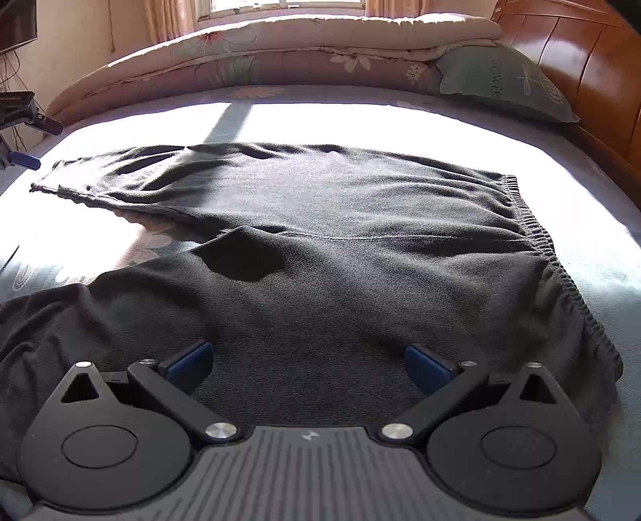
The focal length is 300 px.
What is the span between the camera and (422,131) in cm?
42.3

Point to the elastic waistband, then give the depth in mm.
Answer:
[561,273], 185 mm

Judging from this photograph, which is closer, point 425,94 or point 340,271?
point 340,271

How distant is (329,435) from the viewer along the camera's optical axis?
54 mm

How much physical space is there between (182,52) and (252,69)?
264 mm

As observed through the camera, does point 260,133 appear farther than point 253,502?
Yes

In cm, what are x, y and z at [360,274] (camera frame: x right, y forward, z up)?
(3.3, 20.2, 0.1)

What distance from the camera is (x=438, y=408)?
0.204ft

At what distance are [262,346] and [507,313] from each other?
0.536 ft

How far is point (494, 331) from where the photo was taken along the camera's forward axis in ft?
0.549

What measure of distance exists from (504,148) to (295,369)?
0.509 metres

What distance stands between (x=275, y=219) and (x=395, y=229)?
3.80 inches

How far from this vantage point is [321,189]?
0.280m

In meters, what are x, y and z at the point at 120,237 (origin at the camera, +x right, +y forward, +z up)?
(-0.188, 0.249, 0.038)

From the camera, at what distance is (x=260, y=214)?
0.248 meters

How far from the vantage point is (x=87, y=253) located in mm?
233

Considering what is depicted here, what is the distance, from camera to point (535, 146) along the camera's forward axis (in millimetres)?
447

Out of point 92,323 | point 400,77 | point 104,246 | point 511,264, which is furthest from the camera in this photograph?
point 400,77
